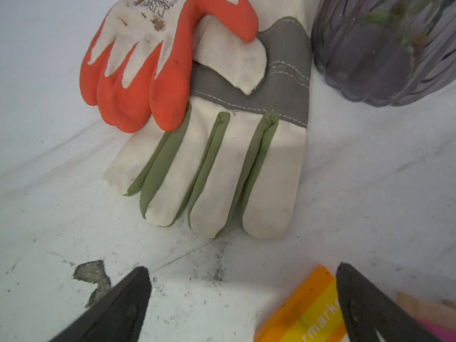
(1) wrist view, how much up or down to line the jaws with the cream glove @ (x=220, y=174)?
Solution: 1.8 cm up
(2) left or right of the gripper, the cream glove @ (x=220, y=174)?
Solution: left
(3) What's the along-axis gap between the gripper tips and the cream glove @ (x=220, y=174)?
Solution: about 5.7 cm
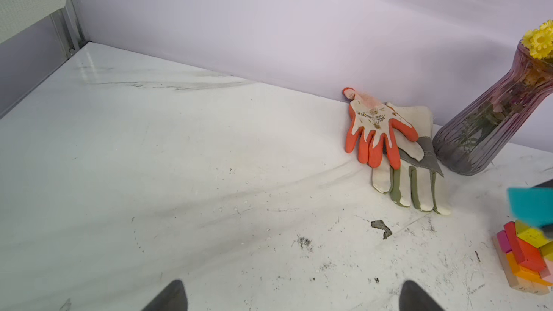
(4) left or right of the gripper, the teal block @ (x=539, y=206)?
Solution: right
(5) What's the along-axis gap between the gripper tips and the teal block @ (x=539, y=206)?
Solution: about 12.0 cm
